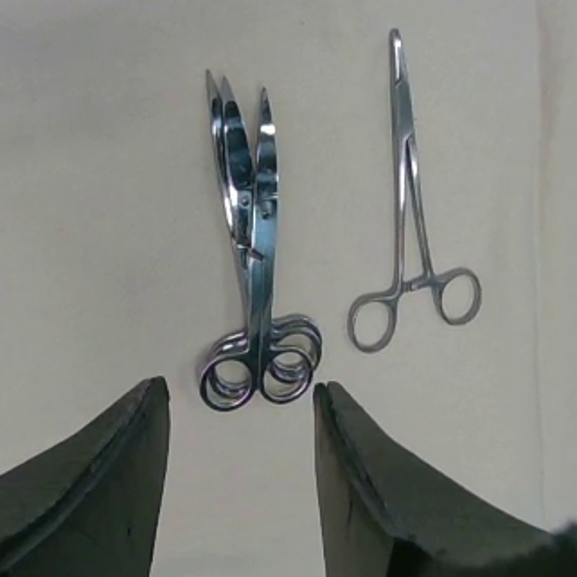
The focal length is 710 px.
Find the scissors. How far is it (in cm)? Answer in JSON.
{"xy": [274, 355], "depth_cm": 31.5}
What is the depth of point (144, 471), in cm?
12.0
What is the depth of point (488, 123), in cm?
31.2
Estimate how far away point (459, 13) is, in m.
0.290
